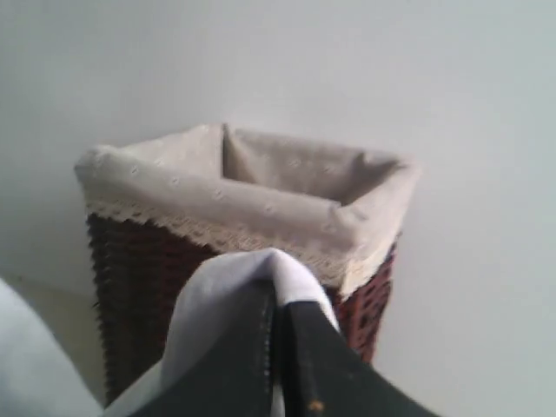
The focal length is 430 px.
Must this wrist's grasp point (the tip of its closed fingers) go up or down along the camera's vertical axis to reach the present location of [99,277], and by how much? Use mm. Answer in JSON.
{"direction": "down", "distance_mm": 52}

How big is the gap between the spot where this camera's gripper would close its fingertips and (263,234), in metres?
0.227

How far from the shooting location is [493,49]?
46.8 cm

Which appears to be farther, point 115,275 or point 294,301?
point 115,275

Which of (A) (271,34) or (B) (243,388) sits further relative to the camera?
(A) (271,34)

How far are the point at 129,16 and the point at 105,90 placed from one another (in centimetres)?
11.8

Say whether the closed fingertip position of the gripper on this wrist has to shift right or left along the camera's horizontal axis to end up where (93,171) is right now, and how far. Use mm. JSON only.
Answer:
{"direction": "left", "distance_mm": 171}

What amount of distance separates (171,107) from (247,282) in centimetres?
53.7

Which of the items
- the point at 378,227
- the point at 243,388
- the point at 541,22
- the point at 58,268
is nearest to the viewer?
the point at 243,388

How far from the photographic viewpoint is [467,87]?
1.594 ft

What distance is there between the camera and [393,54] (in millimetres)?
501

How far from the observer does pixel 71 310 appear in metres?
0.773

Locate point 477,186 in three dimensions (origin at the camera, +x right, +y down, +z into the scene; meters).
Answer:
(0.239, -0.008, 0.513)

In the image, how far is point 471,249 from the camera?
539mm

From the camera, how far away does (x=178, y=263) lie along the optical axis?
0.390 meters

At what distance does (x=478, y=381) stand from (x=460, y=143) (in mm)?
331

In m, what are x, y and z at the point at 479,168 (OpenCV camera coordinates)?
(0.238, -0.028, 0.507)

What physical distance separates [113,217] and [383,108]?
1.089 ft

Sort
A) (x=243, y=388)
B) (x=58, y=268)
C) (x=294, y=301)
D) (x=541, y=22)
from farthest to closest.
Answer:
(x=58, y=268) > (x=541, y=22) > (x=294, y=301) > (x=243, y=388)

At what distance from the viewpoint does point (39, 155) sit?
0.735 m

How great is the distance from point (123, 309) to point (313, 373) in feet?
1.312

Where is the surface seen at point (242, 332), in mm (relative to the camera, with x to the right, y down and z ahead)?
(-7, 28, 87)

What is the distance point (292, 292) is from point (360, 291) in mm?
266

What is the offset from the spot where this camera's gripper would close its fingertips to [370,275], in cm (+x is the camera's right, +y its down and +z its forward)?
(7.9, 3.8, 24.9)

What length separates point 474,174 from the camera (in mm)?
510

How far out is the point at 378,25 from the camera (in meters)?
0.499
